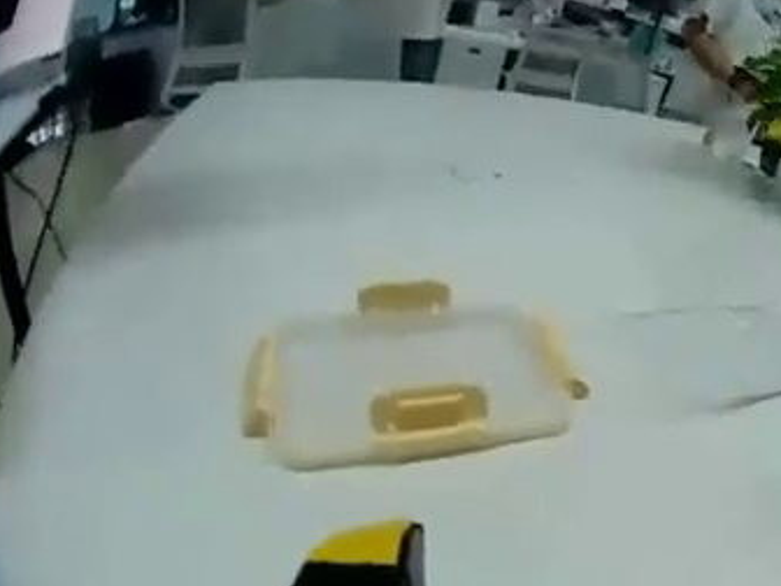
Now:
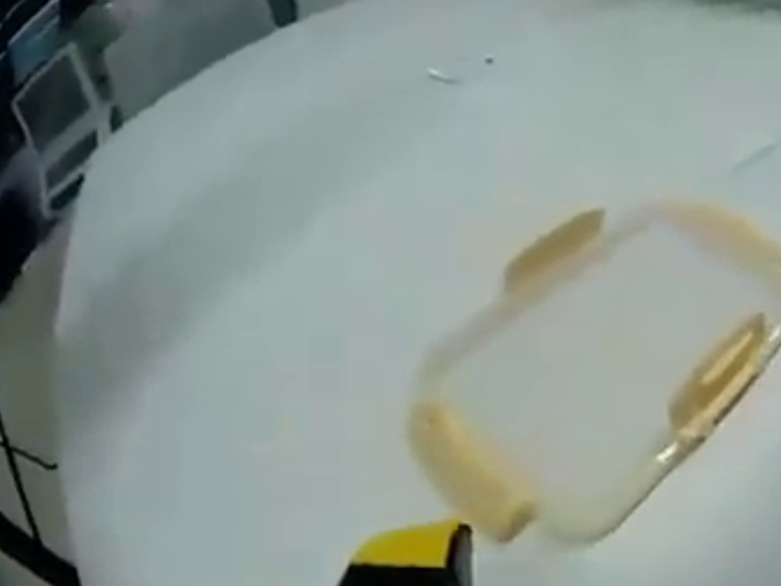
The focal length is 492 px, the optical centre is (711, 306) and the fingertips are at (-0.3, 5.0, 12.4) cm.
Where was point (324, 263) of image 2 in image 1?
[286, 244]
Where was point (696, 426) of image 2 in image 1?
[393, 440]
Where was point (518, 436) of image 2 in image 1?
[300, 389]
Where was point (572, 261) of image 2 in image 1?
[422, 317]
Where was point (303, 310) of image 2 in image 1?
[253, 260]
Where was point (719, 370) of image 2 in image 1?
[417, 405]
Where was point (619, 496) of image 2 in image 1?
[324, 454]
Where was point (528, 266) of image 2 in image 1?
[379, 300]
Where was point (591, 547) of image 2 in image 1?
[291, 473]
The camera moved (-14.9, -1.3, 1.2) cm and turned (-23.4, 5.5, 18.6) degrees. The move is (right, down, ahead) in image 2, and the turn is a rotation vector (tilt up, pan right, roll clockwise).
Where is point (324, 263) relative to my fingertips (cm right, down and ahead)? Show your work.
Same point in image 1: (286, 244)
Lens distortion: too large to triangulate
Depth by eye ≈ 21.4 cm
Right of the camera ≈ -22.0 cm
Down from the camera ≈ -2.4 cm
Offset = (right, down, depth) − fingertips = (-22.0, -2.4, 21.4) − (-0.3, 5.0, 12.4) = (-21.7, -7.4, 9.0) cm
Between the fingers? no
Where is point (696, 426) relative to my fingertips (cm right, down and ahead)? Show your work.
Same point in image 1: (393, 440)
Lens distortion: too large to triangulate
Depth by eye ≈ 18.5 cm
Right of the camera = (x − centre x) × depth / focal length = (696 − 711) × 18.5 / 492 = -0.6 cm
Down from the camera = (y − centre y) × depth / focal length = (426 − 306) × 18.5 / 492 = 4.5 cm
Offset = (right, down, depth) − fingertips = (-0.6, 4.5, 18.5) − (-0.3, 5.0, 12.4) = (-0.3, -0.5, 6.1) cm
Between the fingers? no
